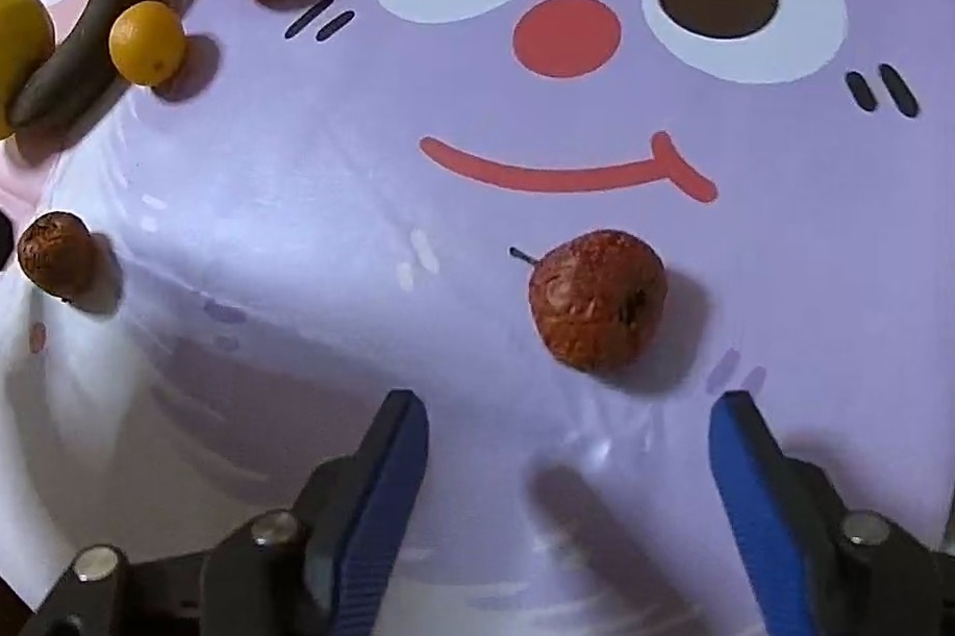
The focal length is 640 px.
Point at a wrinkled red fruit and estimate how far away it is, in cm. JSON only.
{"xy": [597, 289], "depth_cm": 13.2}
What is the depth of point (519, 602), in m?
0.13
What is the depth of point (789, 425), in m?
0.14
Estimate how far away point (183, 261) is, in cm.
17.8
